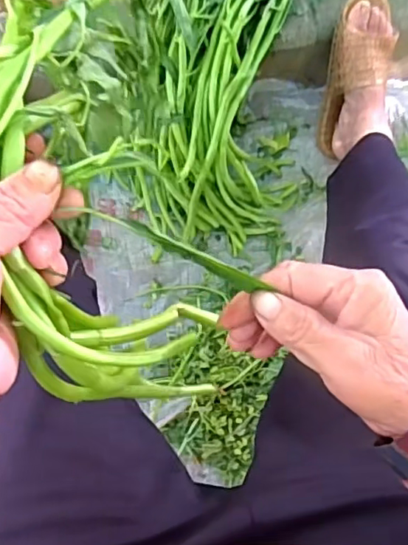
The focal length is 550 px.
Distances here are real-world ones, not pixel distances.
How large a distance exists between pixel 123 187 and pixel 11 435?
1.790ft

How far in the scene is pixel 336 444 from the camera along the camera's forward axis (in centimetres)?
41.2

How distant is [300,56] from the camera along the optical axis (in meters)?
0.844

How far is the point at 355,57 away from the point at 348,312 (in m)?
0.633

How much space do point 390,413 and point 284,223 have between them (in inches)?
24.80

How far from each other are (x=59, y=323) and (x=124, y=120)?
0.522ft

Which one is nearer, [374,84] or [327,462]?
[327,462]

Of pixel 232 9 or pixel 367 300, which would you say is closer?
pixel 367 300

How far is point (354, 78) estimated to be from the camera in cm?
80.7

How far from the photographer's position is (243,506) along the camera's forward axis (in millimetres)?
372

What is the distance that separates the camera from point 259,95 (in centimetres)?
89.5

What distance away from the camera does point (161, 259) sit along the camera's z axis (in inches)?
33.77

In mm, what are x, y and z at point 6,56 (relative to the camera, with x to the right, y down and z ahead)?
(-87, -94, 265)

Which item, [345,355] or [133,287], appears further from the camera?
[133,287]

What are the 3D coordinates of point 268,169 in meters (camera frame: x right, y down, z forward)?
(0.102, -0.160, 0.889)

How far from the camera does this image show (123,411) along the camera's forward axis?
17.51 inches

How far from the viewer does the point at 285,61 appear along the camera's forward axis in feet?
2.767

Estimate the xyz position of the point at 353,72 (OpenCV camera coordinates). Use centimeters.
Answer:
(21.4, -28.1, 80.5)

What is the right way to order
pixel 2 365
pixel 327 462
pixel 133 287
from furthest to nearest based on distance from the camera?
pixel 133 287, pixel 327 462, pixel 2 365

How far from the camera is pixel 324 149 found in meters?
0.889

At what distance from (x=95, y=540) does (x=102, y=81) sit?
29.3cm

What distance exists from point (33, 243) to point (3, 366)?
5.4 centimetres

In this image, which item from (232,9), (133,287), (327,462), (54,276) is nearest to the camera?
(54,276)
